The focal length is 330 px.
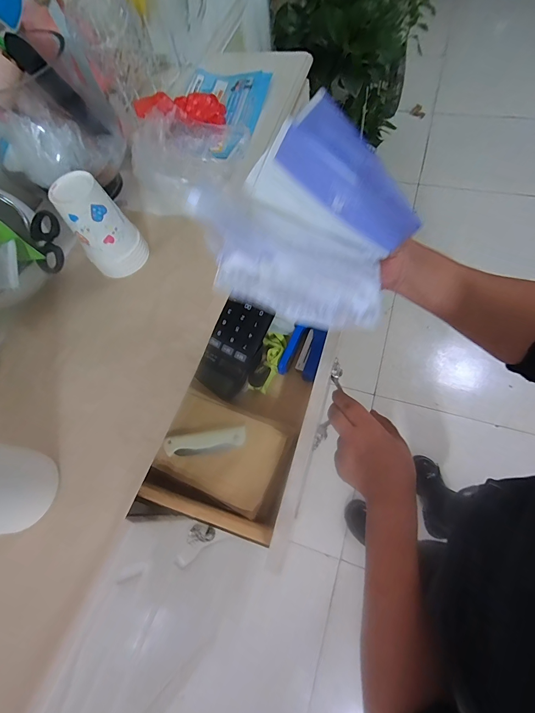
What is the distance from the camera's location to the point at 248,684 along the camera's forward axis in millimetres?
1025

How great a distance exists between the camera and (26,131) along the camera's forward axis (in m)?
0.383

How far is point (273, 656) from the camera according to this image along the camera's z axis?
1052 millimetres

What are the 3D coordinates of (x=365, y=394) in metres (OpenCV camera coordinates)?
(0.402, 0.154, 1.371)

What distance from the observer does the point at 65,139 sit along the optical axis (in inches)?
15.84

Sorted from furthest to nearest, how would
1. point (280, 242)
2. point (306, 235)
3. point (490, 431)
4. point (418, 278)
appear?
point (490, 431) → point (418, 278) → point (306, 235) → point (280, 242)

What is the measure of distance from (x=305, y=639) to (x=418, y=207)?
204.1 centimetres

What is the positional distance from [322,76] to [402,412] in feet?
3.887

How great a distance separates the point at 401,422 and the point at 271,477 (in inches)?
40.22

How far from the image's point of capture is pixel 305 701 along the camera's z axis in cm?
100.9

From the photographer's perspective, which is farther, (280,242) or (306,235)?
(306,235)

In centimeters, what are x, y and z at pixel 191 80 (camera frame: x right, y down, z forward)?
(-13.9, -50.3, 60.9)

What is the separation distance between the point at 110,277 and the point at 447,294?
0.397m

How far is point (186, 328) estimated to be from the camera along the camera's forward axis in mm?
385

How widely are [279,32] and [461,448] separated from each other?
154.9cm

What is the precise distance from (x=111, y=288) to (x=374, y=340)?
3.976ft

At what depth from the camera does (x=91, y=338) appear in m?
0.407

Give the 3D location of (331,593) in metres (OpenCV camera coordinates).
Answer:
(0.212, 0.785, 1.106)

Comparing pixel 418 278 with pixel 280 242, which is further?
pixel 418 278

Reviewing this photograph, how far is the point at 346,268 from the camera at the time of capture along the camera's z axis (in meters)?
0.275

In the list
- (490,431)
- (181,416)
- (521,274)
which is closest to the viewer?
(181,416)

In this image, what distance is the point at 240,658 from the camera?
1.044 meters
